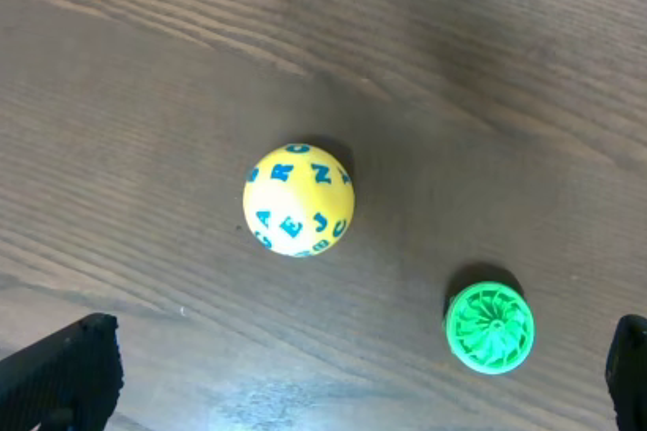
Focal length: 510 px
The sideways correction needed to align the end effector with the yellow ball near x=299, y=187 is 31 mm to the left.
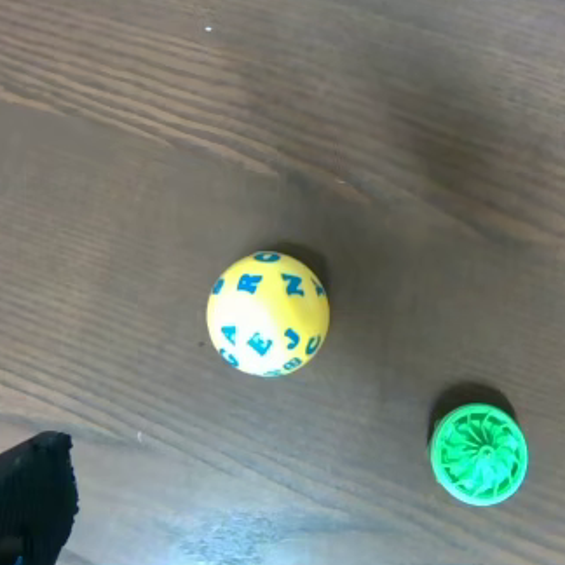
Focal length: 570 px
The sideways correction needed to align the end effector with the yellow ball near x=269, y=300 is 33 mm to the left.
